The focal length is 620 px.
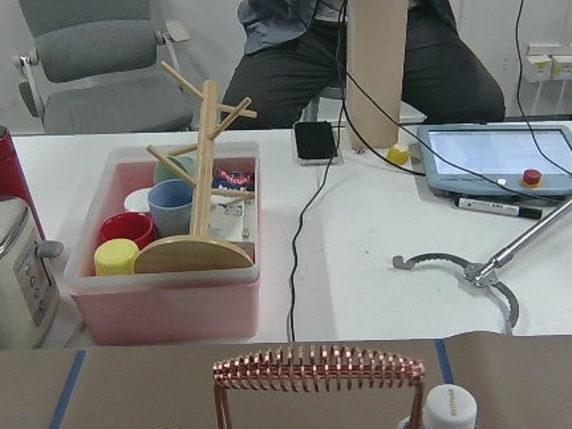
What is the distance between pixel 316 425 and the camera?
23.78 inches

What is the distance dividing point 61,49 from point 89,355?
175.4cm

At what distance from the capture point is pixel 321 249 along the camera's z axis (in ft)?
3.226

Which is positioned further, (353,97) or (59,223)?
(353,97)

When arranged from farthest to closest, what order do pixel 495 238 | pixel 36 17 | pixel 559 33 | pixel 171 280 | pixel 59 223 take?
pixel 559 33 > pixel 36 17 > pixel 59 223 > pixel 495 238 > pixel 171 280

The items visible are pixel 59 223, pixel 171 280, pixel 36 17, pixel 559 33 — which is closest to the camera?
pixel 171 280

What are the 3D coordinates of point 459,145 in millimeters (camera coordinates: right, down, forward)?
(330, -131, 1163)

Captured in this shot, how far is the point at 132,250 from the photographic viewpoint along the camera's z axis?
815 mm

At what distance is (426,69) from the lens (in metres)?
1.407

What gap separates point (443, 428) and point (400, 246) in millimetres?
633

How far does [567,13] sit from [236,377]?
257.2cm

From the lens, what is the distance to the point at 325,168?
117.5 centimetres

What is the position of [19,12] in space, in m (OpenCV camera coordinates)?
(-1.009, -0.764, 2.369)

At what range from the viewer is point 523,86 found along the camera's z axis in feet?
8.487

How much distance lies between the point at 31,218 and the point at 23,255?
0.172 feet

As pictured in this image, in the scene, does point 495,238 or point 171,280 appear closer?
point 171,280

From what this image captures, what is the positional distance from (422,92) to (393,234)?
53.3 centimetres

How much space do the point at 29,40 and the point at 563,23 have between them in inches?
82.81

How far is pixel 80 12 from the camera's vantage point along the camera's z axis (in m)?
2.186

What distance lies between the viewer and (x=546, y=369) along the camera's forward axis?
64.4 centimetres

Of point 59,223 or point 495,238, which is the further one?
point 59,223

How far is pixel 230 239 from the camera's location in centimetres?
84.3

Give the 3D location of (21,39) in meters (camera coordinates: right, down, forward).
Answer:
(-1.024, -0.680, 2.430)
